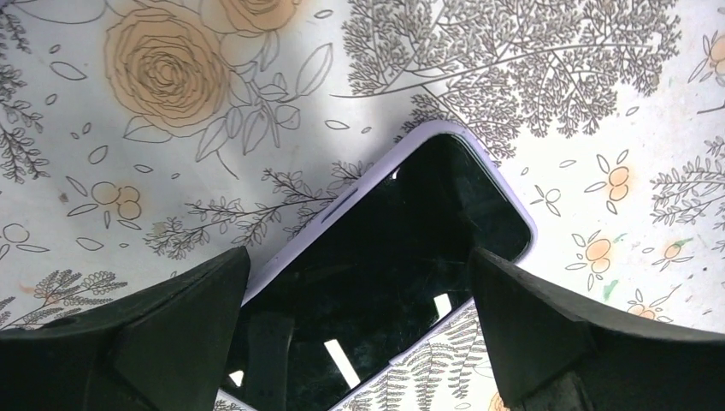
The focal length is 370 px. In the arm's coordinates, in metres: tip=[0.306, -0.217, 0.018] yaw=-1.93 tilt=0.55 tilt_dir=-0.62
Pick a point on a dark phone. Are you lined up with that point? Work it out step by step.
Dark phone: at (353, 293)
Spot straight below the gripper: (358, 254)
Offset right in the image ≈ -0.003 m
Offset up in the image ≈ -0.018 m
Image right, in the arm's axes = (cos(yaw), sin(yaw)) = (cos(-1.93), sin(-1.93)) = (-0.352, -0.936)
Image up, in the arm's axes = (-sin(yaw), cos(yaw)) = (0.936, -0.352)
Move = offset right * image right + offset up * image up = -0.003 * (-0.352, -0.936) + (-0.018) * (0.936, -0.352) = (-0.016, 0.009) m
Goal = tip + move = (0.306, -0.217) + (-0.016, 0.009) = (0.290, -0.208) m
Distance to move = sqrt((-0.016)^2 + 0.009^2) = 0.018 m
Lined up (within 0.02 m)? 0.018 < 0.02, so yes
